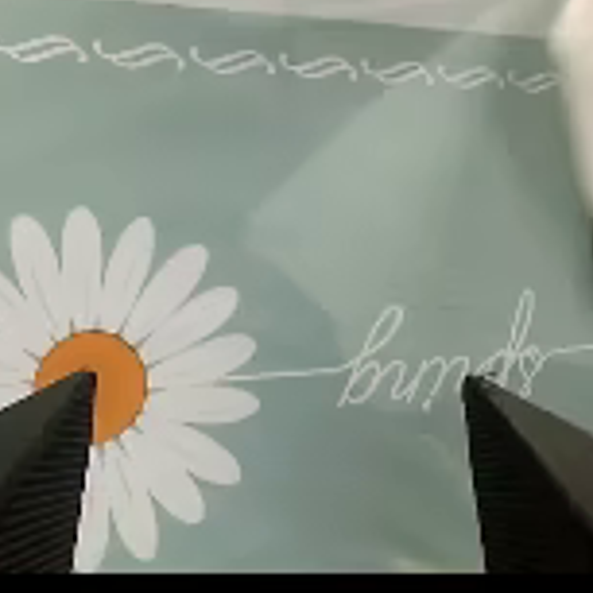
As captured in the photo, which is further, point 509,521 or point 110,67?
point 110,67

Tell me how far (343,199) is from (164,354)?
9.0 cm

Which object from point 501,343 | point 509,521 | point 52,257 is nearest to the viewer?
point 509,521

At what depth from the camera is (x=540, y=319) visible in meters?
0.392

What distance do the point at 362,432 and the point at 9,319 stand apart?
0.137 metres

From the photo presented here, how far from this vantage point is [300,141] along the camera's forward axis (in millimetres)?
346

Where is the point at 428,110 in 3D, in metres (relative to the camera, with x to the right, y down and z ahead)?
(0.053, -0.074, 0.369)

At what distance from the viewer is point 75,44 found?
12.21 inches

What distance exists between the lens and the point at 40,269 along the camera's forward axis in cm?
30.4

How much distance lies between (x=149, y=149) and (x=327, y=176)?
2.73 inches

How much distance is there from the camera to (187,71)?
0.327 meters

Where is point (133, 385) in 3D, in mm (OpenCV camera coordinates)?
(-55, 30, 318)

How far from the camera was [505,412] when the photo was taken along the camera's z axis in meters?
0.107

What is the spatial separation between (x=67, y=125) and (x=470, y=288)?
171 mm

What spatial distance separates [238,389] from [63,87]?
0.121 m

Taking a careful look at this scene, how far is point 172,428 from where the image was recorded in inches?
12.74

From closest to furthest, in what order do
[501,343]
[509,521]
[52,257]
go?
1. [509,521]
2. [52,257]
3. [501,343]

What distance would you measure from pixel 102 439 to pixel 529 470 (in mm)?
235

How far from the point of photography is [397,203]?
36.3 cm

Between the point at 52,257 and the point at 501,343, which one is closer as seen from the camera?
the point at 52,257

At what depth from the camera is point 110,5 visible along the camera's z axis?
315 mm

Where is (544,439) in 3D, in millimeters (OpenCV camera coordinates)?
(26, 15, 99)
